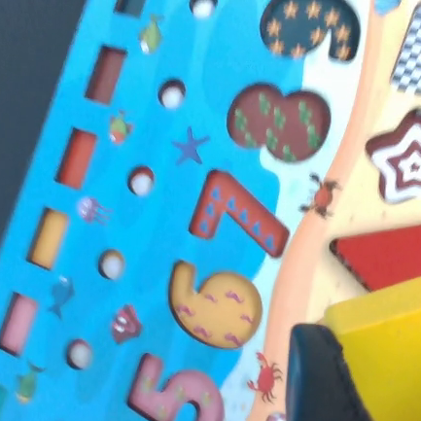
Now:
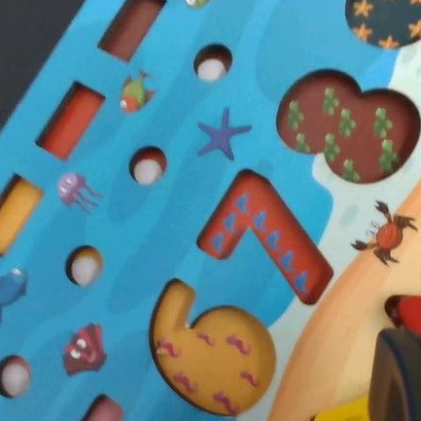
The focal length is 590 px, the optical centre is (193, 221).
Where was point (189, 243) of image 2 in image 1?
[183, 231]
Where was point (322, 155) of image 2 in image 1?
[265, 146]
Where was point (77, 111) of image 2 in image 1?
[79, 150]
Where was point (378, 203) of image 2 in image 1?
[311, 174]
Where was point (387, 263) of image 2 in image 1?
[325, 216]
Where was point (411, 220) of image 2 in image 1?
[336, 183]
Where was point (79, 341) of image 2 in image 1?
[120, 319]
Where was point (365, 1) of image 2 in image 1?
[274, 22]
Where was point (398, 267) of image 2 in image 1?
[333, 218]
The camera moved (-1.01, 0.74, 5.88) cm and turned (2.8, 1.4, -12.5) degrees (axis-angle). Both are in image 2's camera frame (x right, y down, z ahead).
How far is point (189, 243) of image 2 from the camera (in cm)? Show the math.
Same point in image 1: (183, 231)
Lens distortion: small
Without the rotation = (183, 231) rotated by (-2.8, -1.4, 12.5) degrees = (164, 256)
Shift in x = 164 - 189 = -25 px
Pixels from centre = 164 - 193 = -29 px
Depth = (focal length * move right - pixels from centre * move ahead) / shift = (590 * (-1.01) - (-29) * 5.88) / (-25) = (-595.9 - (-170.52)) / (-25) = -425.38 / (-25) = 17.0 cm
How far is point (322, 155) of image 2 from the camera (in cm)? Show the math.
Same point in image 1: (265, 146)
Lens distortion: small
Without the rotation = (265, 146) rotated by (-2.8, -1.4, 12.5) degrees = (262, 191)
Shift in x = 262 - 322 = -60 px
Pixels from centre = 262 - 193 = 69 px
Depth = (focal length * move right - pixels from centre * move ahead) / shift = (590 * (-1.01) - 69 * 5.88) / (-60) = (-595.9 - 405.72) / (-60) = -1001.62 / (-60) = 16.7 cm
